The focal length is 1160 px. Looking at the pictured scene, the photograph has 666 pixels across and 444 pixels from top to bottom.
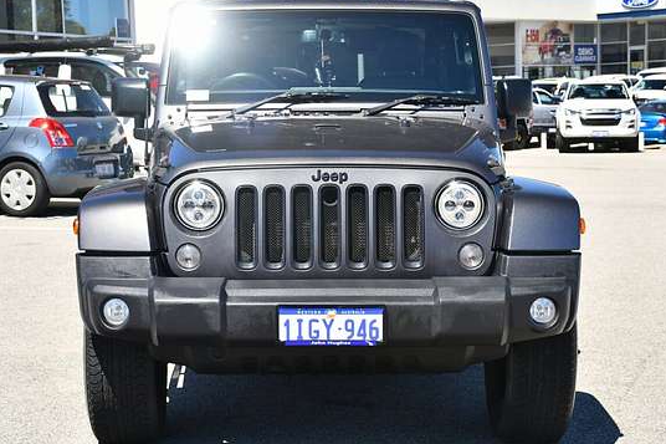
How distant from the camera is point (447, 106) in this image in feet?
18.5

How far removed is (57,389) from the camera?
5.76 metres

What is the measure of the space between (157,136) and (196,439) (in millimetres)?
1447

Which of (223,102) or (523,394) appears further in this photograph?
(223,102)

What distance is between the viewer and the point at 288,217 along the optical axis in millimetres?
4296

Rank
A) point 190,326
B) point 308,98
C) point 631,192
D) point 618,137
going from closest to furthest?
point 190,326 < point 308,98 < point 631,192 < point 618,137

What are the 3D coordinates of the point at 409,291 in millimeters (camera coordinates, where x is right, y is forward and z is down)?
(273, 4158, 248)

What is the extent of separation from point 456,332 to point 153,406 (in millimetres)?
1298

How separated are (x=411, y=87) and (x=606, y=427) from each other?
1.88 metres

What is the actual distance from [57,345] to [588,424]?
3209mm

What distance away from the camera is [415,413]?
210 inches

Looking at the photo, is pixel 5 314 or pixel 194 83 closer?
pixel 194 83

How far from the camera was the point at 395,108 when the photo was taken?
554 cm

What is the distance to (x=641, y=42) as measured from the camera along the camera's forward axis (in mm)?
61928

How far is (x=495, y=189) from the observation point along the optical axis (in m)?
4.40

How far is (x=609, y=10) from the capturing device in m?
59.6

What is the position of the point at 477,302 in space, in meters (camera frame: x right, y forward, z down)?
(0.51, 4.10, 0.28)

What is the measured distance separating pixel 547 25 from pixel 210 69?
2178 inches

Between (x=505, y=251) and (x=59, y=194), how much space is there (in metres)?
9.79

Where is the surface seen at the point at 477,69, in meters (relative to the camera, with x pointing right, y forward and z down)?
(0.73, 5.87, -0.77)

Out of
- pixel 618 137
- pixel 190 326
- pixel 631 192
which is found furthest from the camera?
pixel 618 137

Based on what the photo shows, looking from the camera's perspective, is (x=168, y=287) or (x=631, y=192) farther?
(x=631, y=192)

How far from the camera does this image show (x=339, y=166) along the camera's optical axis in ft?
14.3
